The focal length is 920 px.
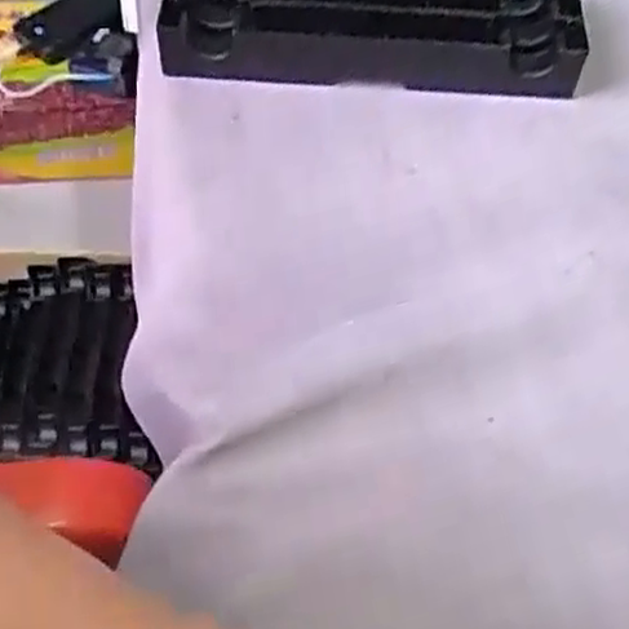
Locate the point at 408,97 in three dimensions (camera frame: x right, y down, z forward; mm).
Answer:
(45, -104, 440)

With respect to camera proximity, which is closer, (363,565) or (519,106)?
(363,565)

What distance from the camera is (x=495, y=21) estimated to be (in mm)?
434

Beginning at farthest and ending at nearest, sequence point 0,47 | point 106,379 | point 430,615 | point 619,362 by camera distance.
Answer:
point 0,47 > point 106,379 > point 619,362 > point 430,615

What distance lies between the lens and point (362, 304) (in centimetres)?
34.6

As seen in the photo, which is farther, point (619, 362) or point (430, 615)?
point (619, 362)

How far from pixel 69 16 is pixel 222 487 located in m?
0.90

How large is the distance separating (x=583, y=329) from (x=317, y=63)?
17.8 centimetres

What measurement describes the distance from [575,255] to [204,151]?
17.5cm

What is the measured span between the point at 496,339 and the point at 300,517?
101 millimetres

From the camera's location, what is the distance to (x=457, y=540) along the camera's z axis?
0.999ft

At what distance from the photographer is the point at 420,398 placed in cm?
32.9

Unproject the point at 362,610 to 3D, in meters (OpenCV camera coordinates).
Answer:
(0.015, 0.093, 0.293)

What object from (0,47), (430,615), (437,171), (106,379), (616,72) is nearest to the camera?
(430,615)

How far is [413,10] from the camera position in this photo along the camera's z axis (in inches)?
17.08

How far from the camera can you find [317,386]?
1.065 feet

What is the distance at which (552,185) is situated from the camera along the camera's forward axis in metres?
0.40

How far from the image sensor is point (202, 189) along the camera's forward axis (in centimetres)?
41.7

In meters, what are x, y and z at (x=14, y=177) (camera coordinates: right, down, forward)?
(-0.368, -0.168, 1.118)

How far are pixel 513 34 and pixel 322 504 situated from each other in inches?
9.83

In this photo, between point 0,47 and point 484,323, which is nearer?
point 484,323

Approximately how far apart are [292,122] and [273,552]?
0.20 meters

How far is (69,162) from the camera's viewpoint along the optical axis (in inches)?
43.27
